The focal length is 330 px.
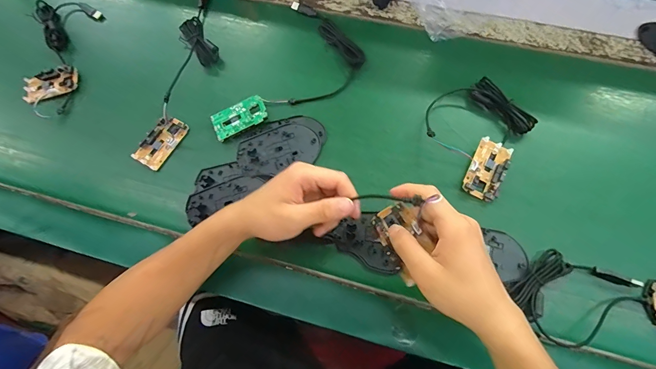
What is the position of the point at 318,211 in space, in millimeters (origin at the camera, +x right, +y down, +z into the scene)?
(-9, 26, 321)

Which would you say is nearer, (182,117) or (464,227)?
(464,227)

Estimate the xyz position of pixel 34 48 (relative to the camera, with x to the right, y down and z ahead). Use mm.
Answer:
(-637, -296, 731)

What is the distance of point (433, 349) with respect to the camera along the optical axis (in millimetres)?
371

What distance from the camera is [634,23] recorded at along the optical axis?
50.5 centimetres

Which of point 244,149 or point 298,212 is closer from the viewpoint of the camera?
point 298,212

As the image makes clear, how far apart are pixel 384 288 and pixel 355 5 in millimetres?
453

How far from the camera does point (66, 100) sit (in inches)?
21.35

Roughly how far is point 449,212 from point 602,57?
428 mm

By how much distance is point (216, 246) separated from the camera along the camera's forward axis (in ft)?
1.168

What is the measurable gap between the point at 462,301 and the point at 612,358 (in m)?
0.232

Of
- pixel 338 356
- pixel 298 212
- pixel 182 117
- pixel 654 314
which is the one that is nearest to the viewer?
pixel 298 212

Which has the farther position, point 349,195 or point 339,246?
point 339,246

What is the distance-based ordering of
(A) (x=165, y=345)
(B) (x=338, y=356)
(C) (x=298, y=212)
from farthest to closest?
(B) (x=338, y=356) > (A) (x=165, y=345) > (C) (x=298, y=212)

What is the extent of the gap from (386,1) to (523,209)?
38.8 centimetres

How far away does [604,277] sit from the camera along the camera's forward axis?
384mm

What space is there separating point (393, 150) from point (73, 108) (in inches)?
20.16

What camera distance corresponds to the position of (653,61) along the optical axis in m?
0.483

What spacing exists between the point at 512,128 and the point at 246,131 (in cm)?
37.7

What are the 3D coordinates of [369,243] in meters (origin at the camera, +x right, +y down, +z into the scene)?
(0.053, 0.074, 0.420)

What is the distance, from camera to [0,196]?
19.59 inches

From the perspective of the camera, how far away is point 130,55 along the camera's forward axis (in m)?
0.572

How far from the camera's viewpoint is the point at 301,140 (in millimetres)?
465
